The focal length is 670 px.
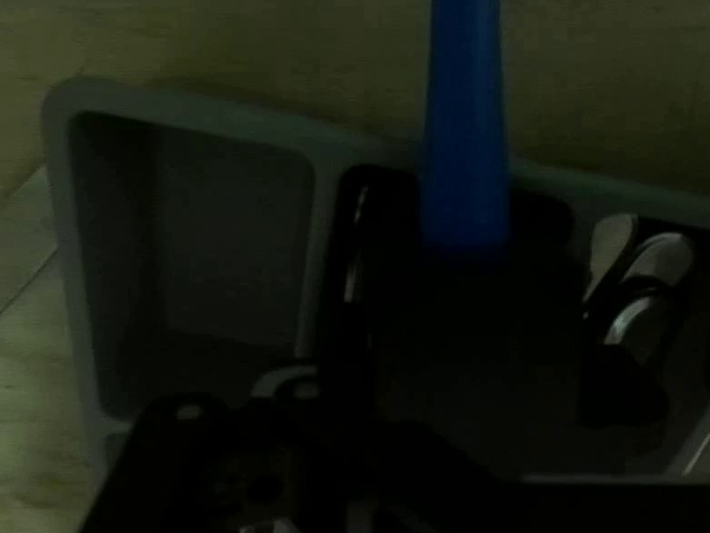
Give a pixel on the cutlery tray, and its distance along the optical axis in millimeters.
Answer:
(225, 246), 231 millimeters

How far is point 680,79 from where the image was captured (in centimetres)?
18.3

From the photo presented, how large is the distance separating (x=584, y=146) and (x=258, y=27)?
0.102 m

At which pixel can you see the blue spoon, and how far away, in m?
(466, 95), 0.133 m

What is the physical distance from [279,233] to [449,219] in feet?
0.309

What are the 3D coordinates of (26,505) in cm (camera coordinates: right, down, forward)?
(-15.9, 11.6, 34.1)

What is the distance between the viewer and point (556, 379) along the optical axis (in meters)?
0.147

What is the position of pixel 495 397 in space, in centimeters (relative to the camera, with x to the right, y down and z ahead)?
(3.2, 3.0, 14.8)

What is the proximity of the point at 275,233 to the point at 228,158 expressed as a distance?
0.030 metres

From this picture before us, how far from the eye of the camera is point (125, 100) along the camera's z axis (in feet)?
0.524

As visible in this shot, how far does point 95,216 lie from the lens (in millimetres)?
189

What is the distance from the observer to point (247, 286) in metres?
0.241

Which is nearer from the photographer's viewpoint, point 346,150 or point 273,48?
point 346,150

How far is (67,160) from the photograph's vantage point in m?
0.169

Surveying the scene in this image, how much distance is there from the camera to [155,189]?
0.218m

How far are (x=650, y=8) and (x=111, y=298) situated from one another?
0.177 m

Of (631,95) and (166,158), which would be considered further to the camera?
(166,158)

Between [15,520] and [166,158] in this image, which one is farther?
[15,520]

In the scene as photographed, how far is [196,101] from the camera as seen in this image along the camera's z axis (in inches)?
6.30
